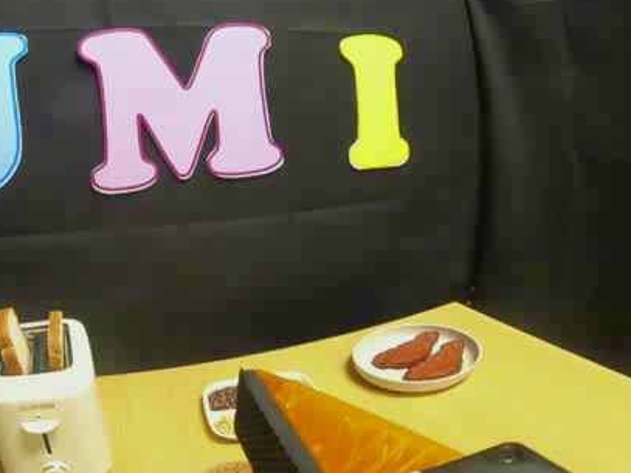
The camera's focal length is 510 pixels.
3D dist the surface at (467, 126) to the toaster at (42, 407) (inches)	45.6
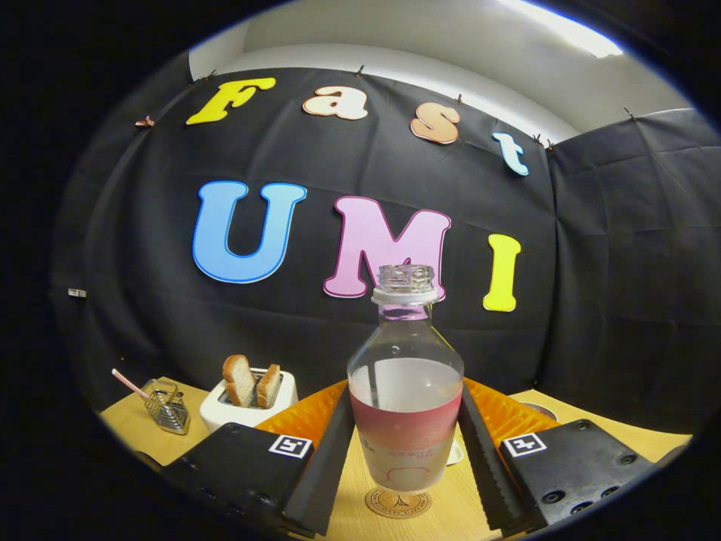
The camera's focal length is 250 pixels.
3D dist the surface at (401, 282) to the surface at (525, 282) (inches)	36.0
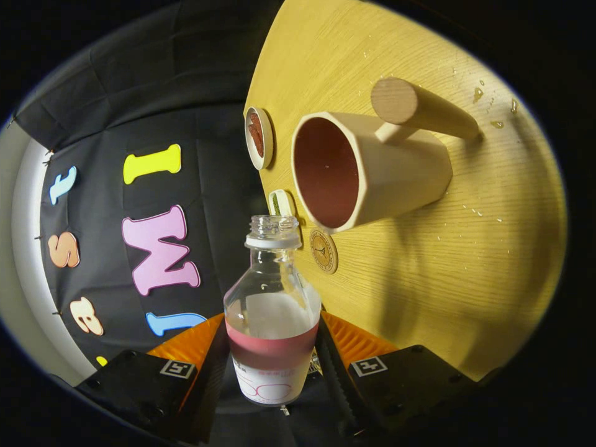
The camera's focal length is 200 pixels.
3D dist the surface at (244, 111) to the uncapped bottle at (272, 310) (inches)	41.2
